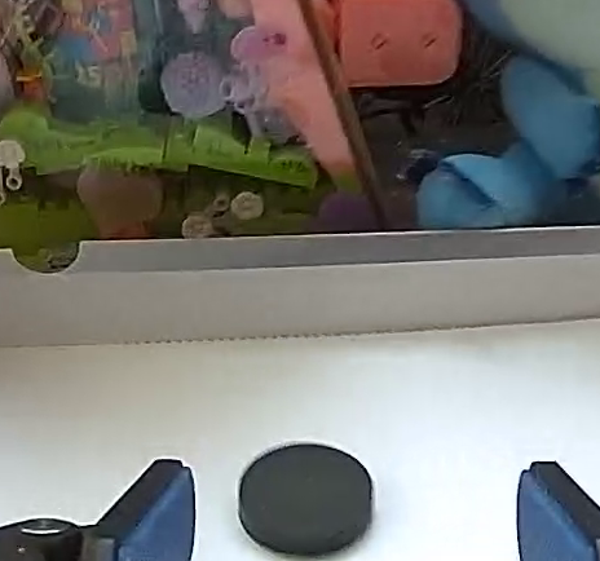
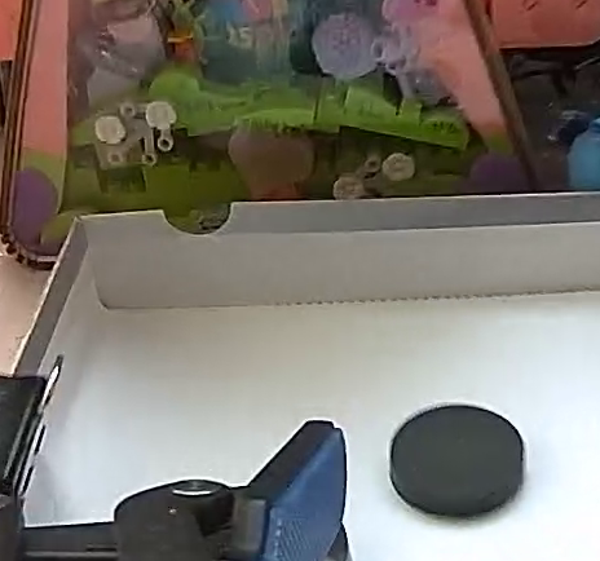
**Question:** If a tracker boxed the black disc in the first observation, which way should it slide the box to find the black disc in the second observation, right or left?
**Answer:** right

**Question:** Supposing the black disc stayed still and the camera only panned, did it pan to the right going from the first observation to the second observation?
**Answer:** no

